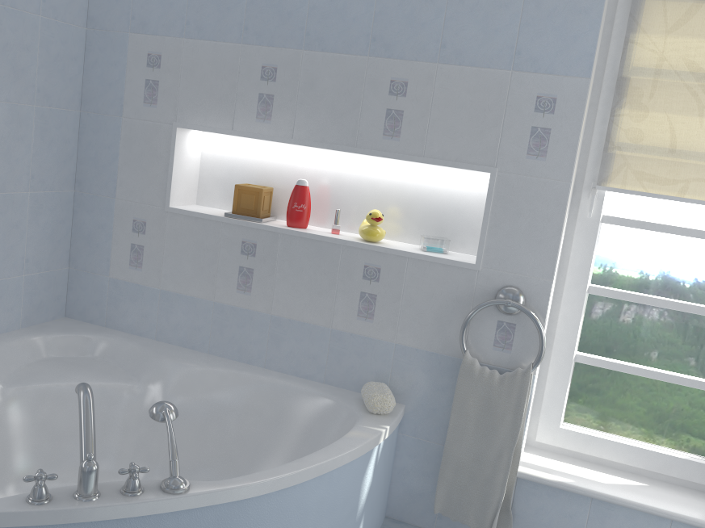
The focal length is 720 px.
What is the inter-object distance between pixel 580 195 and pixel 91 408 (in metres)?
1.74

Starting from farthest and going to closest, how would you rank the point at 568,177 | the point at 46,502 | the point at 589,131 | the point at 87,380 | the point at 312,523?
the point at 87,380 → the point at 589,131 → the point at 568,177 → the point at 312,523 → the point at 46,502

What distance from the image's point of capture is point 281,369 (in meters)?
2.78

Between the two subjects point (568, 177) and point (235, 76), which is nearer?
point (568, 177)

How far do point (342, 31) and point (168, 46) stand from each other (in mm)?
727

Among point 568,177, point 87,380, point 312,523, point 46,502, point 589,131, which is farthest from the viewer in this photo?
point 87,380

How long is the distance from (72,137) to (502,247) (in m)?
1.80

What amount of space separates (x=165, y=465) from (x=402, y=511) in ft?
2.93

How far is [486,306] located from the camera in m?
2.44

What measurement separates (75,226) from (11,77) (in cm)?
68

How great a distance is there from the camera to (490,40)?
7.79ft

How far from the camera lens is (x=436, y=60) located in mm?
2443

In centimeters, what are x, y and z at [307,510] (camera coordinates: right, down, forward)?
(-13, 72, 209)

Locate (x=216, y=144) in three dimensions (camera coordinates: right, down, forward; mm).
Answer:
(-566, -500, 2980)

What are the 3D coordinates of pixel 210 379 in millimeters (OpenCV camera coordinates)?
(-540, 437, 2727)

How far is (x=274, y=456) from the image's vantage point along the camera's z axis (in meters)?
2.64

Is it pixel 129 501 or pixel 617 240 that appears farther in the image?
pixel 617 240

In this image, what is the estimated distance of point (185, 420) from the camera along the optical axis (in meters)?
2.66

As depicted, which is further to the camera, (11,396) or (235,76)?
(235,76)

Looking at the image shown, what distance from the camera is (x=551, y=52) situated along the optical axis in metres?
2.32

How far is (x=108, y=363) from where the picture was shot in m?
2.87

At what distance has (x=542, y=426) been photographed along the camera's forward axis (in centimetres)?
266

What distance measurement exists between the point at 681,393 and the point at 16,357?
2.43 m
